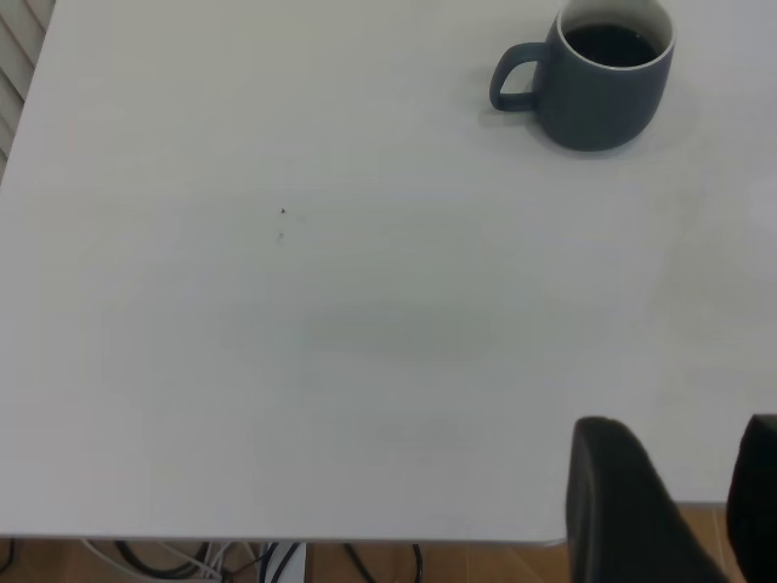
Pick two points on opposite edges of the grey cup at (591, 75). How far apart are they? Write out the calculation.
Physical size ≈ 12.1 cm
Edge pixels: (493, 75), (668, 75)
Size in the image = 668 - 493 = 175 px
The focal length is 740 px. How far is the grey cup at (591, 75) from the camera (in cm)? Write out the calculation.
Distance = focal length × physical size / size in the image = 740 × 12.1 / 175 = 51.2 cm
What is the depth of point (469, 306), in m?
0.518
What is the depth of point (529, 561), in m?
1.244
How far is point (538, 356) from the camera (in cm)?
50.0
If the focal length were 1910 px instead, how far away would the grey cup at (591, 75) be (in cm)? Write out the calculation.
Distance = focal length × physical size / size in the image = 1910 × 12.1 / 175 = 132.1 cm
